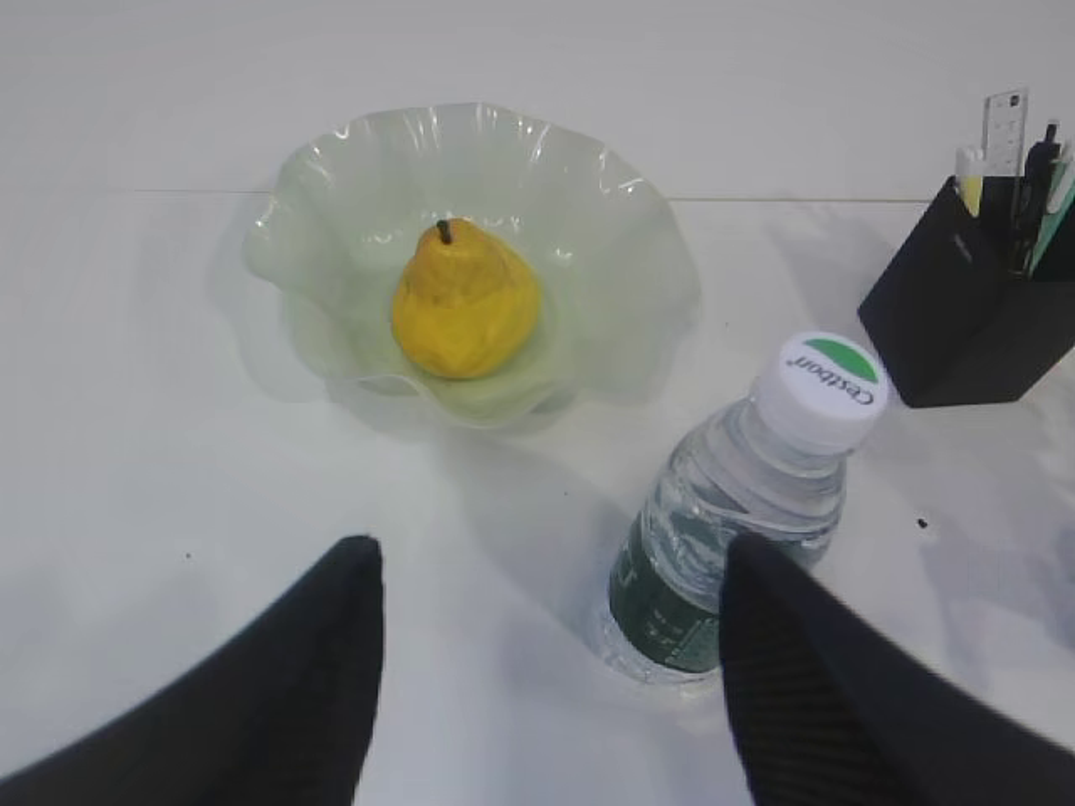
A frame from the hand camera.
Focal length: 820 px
[request] in the photo, does the bottle have to go down or up to get to the pen holder at (964, 334)?
[reply] Up.
[request] Would getting the yellow pear to the bottle involve moving it closer to the camera or farther from the camera?
[reply] Closer.
[request] Does the width of the yellow pear fall short of 1 inch?
[reply] Nope.
[request] Is the bottle located up or down from the yellow pear, as seen in the picture?
[reply] Down.
[request] Which is it in the photo: is the bottle to the left or to the right of the yellow pear?
[reply] Right.
[request] Which way must the pen holder at (964, 334) move to reach the bottle, left or right?
[reply] Left.
[request] If a person carried the pen holder at (964, 334) to the bottle, would they be moving it farther from the camera or closer to the camera?
[reply] Closer.
